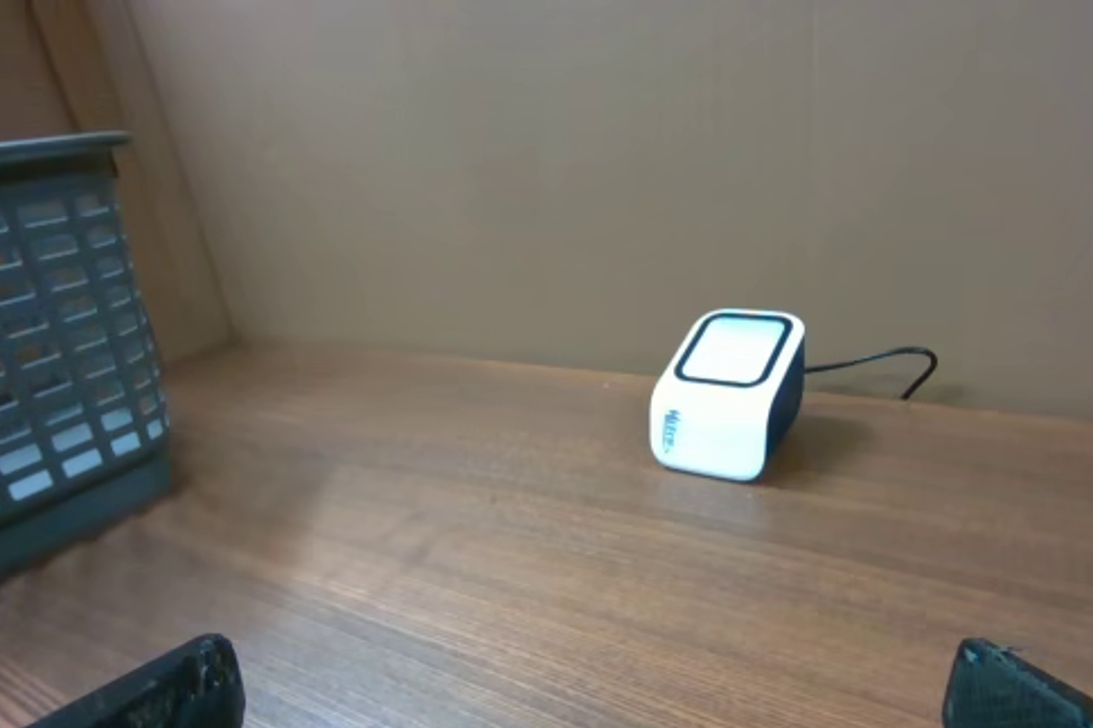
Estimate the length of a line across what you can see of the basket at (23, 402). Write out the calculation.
Physical size ≈ 29.8 cm
Opposite edges: (24, 143), (24, 562)
Size in pixels = 562 − 143 = 419 px
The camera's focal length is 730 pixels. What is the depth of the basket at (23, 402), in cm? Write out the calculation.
Distance from the camera = focal length × physical size / size in pixels = 730 × 29.8 / 419 = 51.9 cm
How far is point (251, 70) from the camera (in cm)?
84.7
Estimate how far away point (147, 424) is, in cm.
59.2
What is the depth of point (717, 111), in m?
0.607
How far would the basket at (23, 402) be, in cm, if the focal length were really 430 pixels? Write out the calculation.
Distance from the camera = focal length × physical size / size in pixels = 430 × 29.8 / 419 = 30.6 cm
